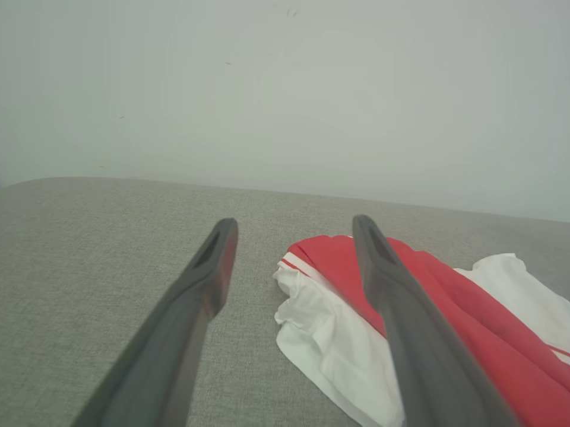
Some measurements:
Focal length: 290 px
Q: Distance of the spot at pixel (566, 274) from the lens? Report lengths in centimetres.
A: 31.0
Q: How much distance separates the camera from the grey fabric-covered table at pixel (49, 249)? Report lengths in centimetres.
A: 29.4
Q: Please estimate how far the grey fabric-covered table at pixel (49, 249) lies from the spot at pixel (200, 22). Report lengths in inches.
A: 16.5
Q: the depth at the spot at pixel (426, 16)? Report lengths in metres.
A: 0.459
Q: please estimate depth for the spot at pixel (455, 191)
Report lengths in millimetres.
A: 618
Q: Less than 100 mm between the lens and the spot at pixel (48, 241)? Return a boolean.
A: False
